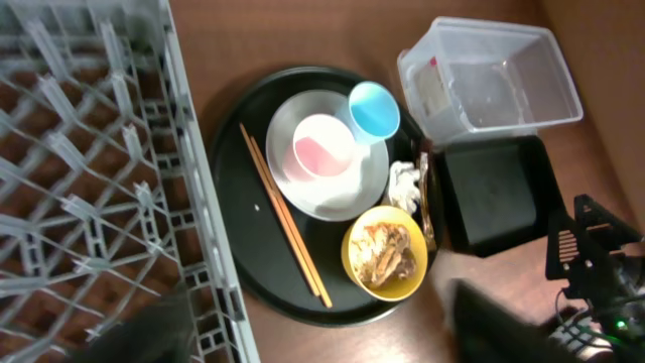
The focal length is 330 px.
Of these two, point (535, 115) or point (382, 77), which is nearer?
point (382, 77)

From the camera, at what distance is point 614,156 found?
30.59 inches

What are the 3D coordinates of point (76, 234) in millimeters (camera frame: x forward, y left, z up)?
(322, 246, -52)

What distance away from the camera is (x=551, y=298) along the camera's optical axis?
59.8 centimetres

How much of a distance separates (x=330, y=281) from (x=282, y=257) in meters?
0.072

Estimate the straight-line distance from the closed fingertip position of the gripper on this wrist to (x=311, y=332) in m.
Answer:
0.351

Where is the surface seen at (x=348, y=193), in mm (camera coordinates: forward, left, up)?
(473, -36, -16)

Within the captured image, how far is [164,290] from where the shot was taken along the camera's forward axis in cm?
35.0

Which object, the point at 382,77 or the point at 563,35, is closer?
the point at 382,77

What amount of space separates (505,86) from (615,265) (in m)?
0.478

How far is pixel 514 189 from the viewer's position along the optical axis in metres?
0.628

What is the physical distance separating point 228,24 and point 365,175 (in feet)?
0.970

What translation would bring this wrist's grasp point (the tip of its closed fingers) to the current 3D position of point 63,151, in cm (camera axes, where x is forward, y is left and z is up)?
(19.2, 22.9, 6.1)

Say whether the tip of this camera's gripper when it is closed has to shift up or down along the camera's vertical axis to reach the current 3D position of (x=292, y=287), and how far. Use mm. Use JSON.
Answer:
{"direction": "down", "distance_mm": 98}

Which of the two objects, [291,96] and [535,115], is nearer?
[291,96]

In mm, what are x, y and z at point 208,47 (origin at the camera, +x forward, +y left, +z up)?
(446, 158, 184)

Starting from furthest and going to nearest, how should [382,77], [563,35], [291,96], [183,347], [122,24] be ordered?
1. [563,35]
2. [382,77]
3. [291,96]
4. [122,24]
5. [183,347]

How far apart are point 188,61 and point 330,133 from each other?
0.706ft

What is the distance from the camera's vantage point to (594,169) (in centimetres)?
76.3

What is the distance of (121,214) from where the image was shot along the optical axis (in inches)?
13.57

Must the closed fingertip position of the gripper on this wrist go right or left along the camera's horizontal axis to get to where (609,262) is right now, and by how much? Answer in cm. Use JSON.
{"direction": "right", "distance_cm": 29.6}

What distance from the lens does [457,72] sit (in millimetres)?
645

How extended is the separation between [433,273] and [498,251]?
0.128 meters

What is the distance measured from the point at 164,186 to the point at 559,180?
2.507 ft

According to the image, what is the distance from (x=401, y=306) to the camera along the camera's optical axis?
0.469m

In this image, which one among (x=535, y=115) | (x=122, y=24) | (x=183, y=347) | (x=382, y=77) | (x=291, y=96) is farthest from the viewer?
(x=535, y=115)

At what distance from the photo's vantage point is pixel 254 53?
1.555 ft
